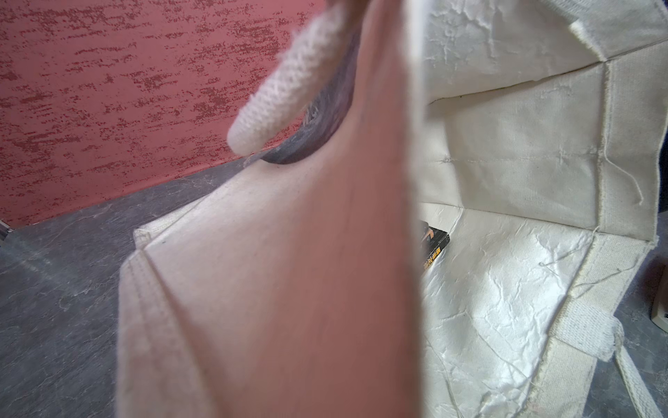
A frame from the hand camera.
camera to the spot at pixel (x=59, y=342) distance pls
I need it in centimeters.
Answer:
roughly 28.9 cm
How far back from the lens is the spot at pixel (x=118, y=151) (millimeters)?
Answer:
roughly 448 mm
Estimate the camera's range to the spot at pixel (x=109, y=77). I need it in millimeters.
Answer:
roughly 380 mm
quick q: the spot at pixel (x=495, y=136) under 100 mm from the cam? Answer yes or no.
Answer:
no
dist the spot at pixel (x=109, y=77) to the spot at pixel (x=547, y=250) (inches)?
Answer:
roughly 25.7 in
